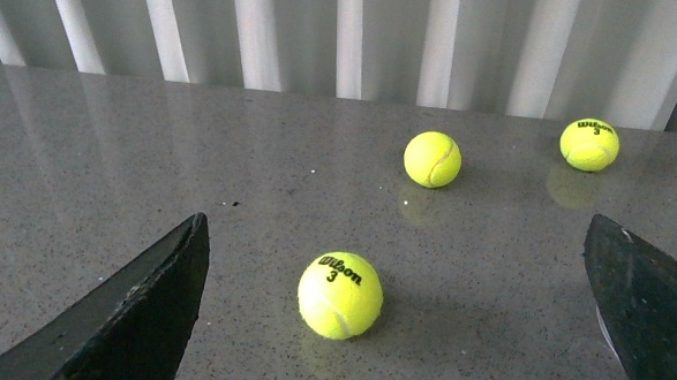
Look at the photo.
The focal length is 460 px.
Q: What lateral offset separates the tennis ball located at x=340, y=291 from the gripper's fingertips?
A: Left: 1.7 centimeters.
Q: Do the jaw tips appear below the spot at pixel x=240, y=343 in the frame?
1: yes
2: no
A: 2
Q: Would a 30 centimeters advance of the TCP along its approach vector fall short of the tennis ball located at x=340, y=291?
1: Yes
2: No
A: 2
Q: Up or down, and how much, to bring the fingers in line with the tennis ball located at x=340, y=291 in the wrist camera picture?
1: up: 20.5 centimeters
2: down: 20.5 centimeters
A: 2
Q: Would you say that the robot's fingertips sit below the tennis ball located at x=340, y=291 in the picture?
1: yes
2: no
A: 2
